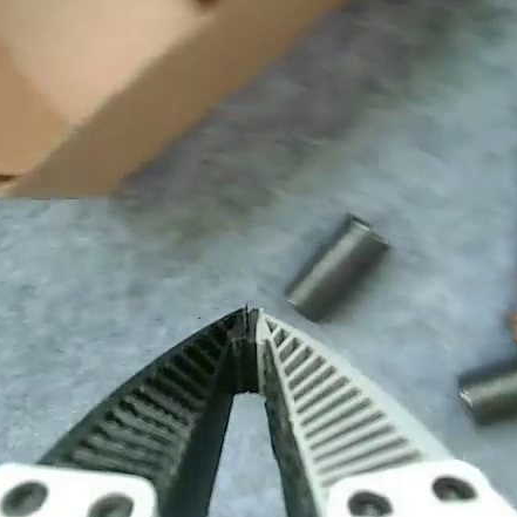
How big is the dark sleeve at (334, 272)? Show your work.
Physical span: about 3.4 cm
Edge pixels: (300, 313), (371, 229)
Apparent span = sqrt((371 - 300)^2 + (313 - 229)^2) = 110 px
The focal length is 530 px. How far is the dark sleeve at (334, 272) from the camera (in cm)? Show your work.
Depth = focal length * physical span / apparent span = 530 * 3.4 / 110 = 16.4 cm
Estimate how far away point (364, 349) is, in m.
0.178
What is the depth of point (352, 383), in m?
0.100
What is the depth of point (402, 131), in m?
0.172
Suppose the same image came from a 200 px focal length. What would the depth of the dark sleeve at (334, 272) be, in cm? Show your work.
Depth = focal length * physical span / apparent span = 200 * 3.4 / 110 = 6.2 cm
